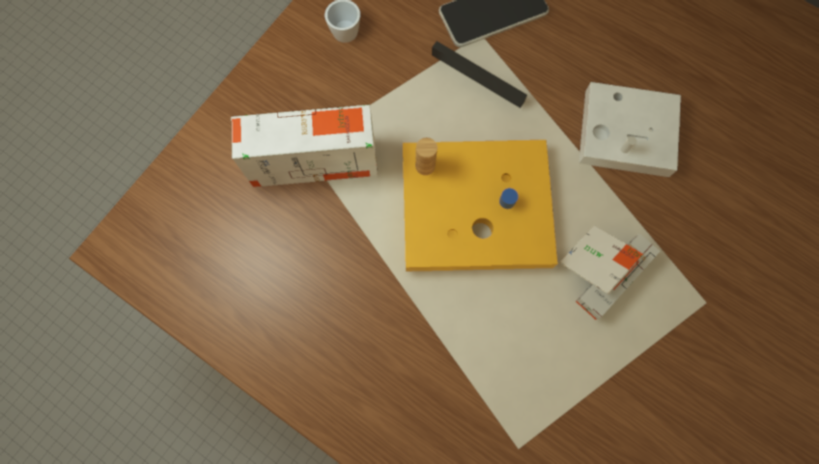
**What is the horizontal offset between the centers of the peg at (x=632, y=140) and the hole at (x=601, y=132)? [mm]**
around 40 mm

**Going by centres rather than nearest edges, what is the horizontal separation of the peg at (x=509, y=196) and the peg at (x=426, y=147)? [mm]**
around 121 mm

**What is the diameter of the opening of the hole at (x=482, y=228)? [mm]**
around 29 mm

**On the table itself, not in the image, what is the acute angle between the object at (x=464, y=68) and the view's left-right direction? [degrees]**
around 34°

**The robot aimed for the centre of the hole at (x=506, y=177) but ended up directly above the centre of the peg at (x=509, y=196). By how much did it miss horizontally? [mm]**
around 34 mm

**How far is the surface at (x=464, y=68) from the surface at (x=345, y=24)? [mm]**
around 194 mm

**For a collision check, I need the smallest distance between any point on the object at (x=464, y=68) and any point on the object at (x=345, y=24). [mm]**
around 112 mm

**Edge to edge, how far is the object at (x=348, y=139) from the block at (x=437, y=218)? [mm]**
around 36 mm

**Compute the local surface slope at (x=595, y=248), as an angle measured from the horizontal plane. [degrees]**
around 27°

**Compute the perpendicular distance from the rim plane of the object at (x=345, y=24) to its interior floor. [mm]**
around 38 mm

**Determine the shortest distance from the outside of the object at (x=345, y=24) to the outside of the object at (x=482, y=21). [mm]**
around 123 mm

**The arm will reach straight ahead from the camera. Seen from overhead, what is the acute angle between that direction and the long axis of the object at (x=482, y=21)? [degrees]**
around 67°

